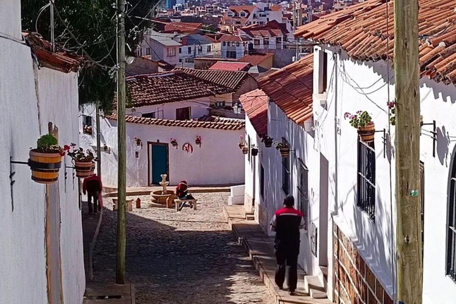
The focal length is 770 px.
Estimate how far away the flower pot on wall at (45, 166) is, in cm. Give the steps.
Endpoints: (27, 162), (61, 162)
Real span ≈ 28.1 cm
Span in the image = 61 − 27 = 34 px
Distance = focal length × real span ÷ span in the image = 770 × 28.1 ÷ 34 = 636.4 cm
